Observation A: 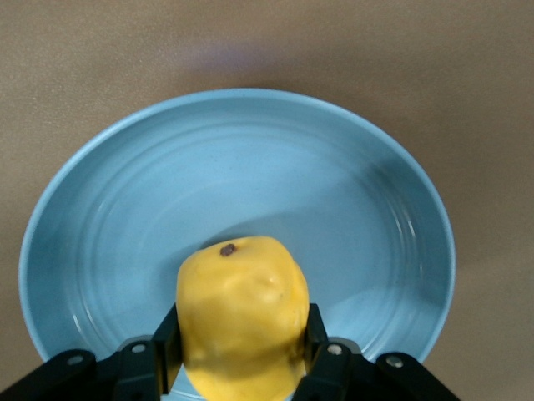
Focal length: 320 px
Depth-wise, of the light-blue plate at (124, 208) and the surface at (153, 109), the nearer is the surface at (153, 109).
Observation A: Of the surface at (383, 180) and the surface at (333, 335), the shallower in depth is the surface at (383, 180).
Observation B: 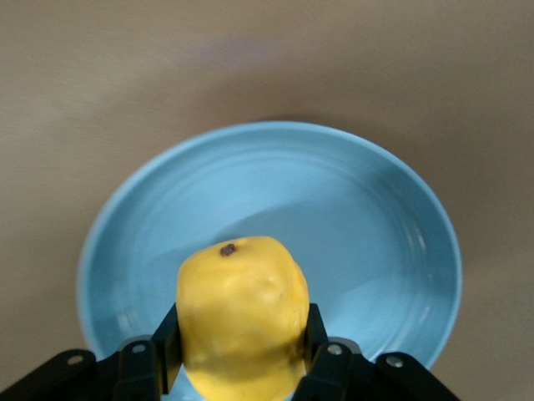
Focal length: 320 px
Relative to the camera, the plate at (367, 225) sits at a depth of 0.178 m.
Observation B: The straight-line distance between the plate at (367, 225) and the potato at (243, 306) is 0.089 m.
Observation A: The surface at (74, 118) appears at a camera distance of 0.141 m.
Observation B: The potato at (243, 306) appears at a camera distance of 0.123 m.
